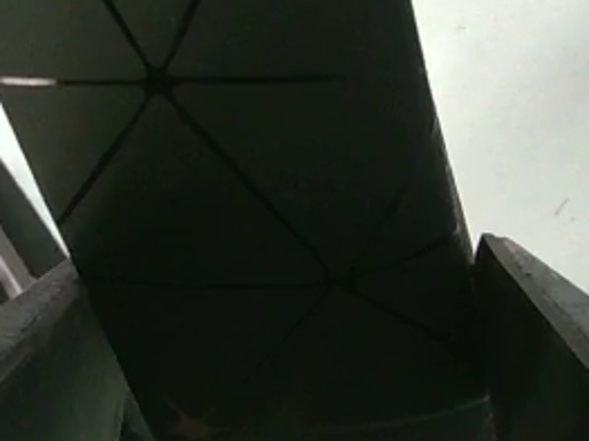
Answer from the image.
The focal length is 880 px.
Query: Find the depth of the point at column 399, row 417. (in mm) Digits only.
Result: 134
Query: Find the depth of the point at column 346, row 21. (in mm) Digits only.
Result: 105
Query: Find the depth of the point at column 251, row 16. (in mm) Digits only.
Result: 104
